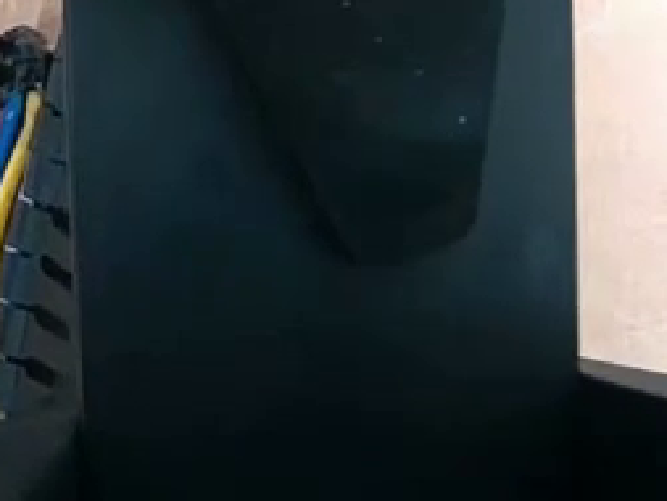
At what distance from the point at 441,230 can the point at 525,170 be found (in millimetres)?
11

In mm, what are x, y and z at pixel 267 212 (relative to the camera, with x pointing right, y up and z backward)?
(-7, 4, -85)

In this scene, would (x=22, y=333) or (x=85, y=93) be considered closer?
(x=85, y=93)

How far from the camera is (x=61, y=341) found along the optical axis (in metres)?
0.23

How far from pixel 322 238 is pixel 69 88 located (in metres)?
0.03

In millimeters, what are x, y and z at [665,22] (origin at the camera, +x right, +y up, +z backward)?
(99, 69, -267)

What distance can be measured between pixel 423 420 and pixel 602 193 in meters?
0.18

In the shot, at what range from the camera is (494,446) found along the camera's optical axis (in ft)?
0.29

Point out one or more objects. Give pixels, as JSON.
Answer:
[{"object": "cables", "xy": [3, 185]}]

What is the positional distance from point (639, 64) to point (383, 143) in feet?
0.68

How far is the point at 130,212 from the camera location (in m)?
0.08

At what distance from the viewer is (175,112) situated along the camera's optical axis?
3.27 inches

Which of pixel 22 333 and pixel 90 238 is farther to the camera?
pixel 22 333

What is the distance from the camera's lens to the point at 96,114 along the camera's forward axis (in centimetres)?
8.2

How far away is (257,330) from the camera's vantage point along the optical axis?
0.09 m

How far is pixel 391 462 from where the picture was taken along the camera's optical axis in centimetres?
8.7

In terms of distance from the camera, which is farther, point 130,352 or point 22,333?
point 22,333

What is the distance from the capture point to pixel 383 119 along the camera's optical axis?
0.08 metres
